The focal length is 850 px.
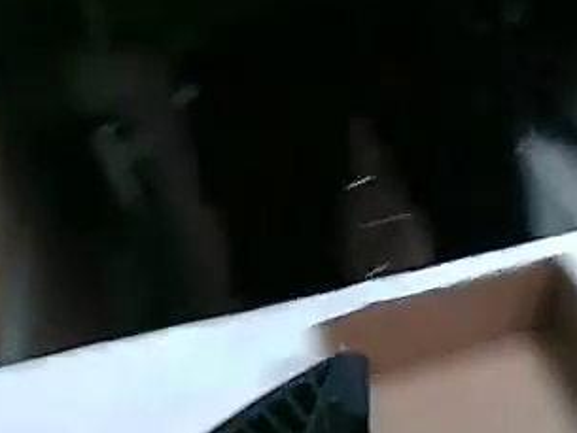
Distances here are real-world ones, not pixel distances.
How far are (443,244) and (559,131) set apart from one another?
871mm

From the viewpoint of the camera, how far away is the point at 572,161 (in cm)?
167.3

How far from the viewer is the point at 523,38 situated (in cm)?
201.2

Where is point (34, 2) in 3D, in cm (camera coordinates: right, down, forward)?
(-48.6, -41.5, 176.5)

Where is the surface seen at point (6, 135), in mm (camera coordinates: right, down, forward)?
(-475, -138, 1550)

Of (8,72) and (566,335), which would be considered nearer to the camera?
(566,335)

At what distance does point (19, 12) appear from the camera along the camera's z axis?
1.75 metres

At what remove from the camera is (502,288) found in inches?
18.37

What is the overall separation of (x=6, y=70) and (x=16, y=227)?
0.45 metres

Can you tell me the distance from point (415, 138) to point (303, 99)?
0.13 m

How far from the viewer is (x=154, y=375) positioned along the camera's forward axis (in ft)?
1.72

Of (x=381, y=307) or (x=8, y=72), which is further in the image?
(x=8, y=72)

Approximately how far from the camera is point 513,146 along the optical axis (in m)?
0.96

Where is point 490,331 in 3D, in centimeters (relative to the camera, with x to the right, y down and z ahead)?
(11.7, 6.7, 48.4)

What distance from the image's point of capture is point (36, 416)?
1.697 ft

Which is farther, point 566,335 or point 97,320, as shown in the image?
point 97,320

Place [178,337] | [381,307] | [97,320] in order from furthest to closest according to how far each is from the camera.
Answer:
[97,320]
[178,337]
[381,307]

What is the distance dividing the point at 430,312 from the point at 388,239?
890 millimetres

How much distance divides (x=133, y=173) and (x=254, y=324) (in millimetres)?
1432

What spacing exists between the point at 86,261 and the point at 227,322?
122.9cm

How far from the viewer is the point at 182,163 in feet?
4.04

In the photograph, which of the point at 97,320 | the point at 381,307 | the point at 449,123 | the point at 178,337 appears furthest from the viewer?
the point at 97,320

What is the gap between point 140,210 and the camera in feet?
6.22
